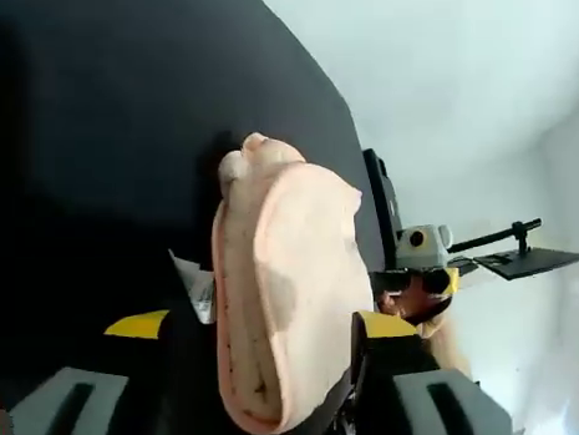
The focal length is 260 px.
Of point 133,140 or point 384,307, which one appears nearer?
point 133,140

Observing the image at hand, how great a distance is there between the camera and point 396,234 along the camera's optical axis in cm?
133.9

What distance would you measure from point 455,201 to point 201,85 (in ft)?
7.660

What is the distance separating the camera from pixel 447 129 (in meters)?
1.173

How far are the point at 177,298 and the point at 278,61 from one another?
0.337 metres

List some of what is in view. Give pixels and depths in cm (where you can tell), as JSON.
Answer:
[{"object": "black table", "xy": [41, 147], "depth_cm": 6.6}, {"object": "white wall", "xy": [440, 11], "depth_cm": 42.1}, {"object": "pink towel", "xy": [278, 283]}, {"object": "flat plate", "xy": [529, 259]}]

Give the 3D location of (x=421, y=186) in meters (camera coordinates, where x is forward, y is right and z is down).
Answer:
(2.129, 1.181, -0.253)

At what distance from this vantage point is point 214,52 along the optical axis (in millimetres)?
189

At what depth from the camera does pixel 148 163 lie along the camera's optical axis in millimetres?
118

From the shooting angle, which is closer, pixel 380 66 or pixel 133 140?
pixel 133 140

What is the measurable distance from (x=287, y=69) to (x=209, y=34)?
7.36 inches

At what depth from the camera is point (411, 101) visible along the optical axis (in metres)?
0.868

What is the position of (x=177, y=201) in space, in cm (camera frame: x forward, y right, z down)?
(13.2, -5.9, -0.8)

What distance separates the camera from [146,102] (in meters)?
0.120

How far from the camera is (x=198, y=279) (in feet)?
0.439

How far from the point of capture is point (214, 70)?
185mm

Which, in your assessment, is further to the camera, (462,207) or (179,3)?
(462,207)

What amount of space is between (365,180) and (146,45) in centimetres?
69.0
